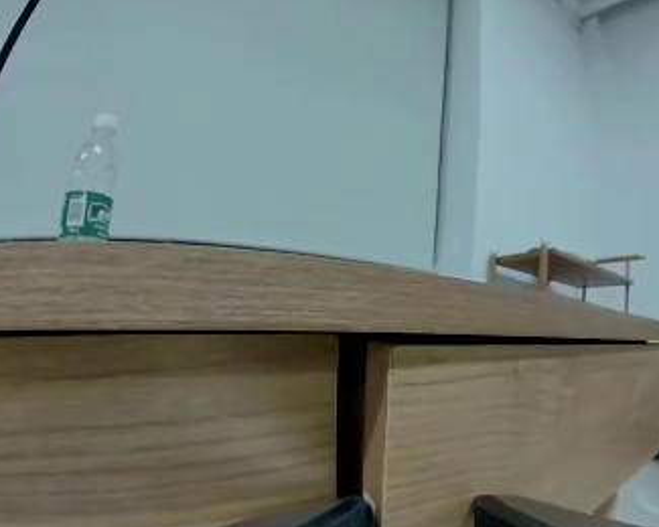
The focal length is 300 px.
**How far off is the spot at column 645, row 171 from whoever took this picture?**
About 45 in

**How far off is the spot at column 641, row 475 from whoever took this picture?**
About 17 in

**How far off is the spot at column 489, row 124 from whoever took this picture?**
About 44 in

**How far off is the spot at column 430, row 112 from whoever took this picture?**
About 51 in

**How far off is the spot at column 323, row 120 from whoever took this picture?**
About 45 in

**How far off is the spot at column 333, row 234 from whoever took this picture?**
About 44 in

